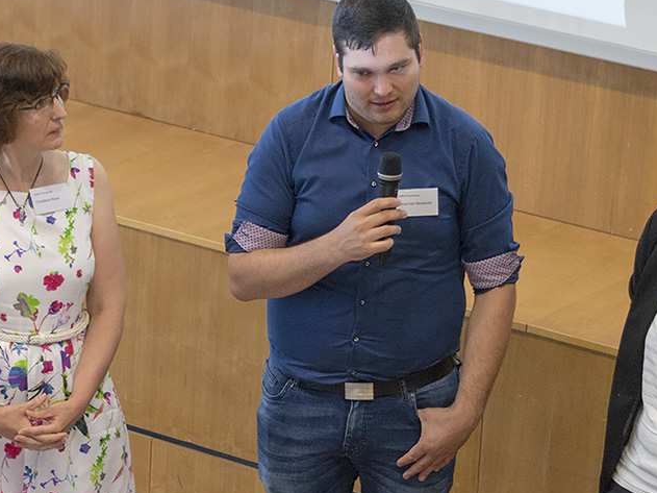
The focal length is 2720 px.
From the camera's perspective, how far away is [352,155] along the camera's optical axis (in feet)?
17.3

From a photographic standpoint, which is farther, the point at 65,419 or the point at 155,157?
the point at 155,157

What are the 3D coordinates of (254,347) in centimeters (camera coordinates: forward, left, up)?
(704, 19, -26)

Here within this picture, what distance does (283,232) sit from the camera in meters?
5.39

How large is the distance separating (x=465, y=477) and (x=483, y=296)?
1.32 meters

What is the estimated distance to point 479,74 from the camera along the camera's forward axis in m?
7.44

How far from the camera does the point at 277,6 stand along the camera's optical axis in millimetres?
7951

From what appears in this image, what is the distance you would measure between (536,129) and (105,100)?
6.10 feet

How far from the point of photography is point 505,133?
7.46 meters

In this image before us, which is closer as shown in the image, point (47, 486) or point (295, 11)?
point (47, 486)

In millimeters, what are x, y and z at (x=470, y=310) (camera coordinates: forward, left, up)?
(6548, -339, -152)

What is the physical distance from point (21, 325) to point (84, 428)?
0.28 m

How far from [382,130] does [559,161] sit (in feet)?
6.96

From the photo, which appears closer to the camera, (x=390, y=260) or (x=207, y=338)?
(x=390, y=260)

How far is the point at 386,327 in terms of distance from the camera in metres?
5.34

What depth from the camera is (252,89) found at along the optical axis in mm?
8157

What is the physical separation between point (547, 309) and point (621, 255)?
2.19ft

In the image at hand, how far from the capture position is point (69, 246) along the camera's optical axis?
5605 millimetres

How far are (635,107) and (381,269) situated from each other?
1926 mm

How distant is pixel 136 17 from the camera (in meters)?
8.42

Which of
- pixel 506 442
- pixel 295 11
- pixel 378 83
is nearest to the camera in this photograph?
pixel 378 83

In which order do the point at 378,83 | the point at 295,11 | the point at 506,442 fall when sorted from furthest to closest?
1. the point at 295,11
2. the point at 506,442
3. the point at 378,83

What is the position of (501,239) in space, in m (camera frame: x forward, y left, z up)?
(5.36, -0.34, 0.01)
